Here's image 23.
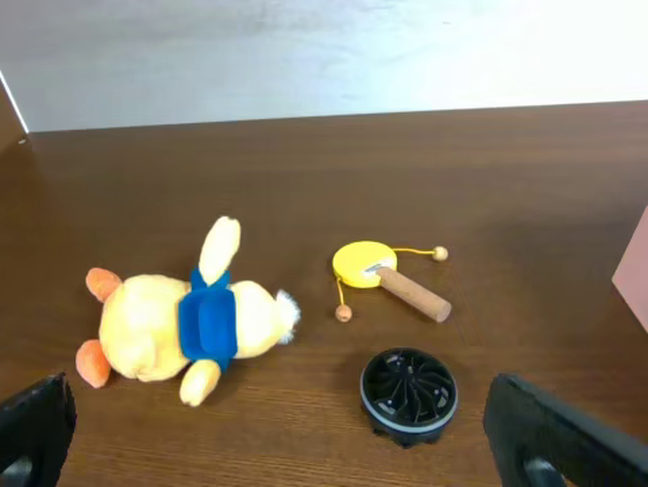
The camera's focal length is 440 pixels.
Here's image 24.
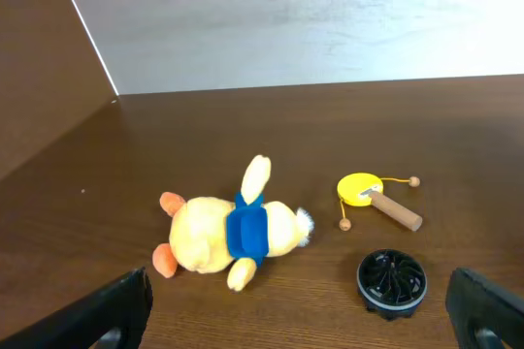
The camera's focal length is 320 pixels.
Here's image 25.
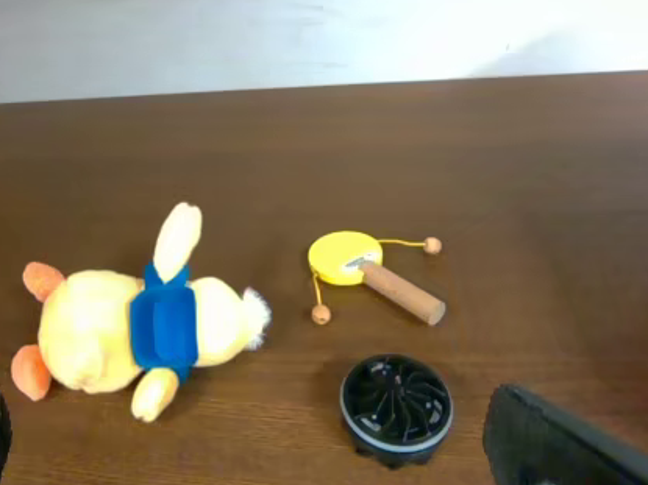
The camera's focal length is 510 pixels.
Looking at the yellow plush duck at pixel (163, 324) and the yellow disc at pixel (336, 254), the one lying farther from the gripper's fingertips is the yellow disc.
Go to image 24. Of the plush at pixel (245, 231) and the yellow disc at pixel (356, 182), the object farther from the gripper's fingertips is the yellow disc.
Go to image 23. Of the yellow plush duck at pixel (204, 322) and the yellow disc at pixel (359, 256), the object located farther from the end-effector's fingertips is the yellow disc.
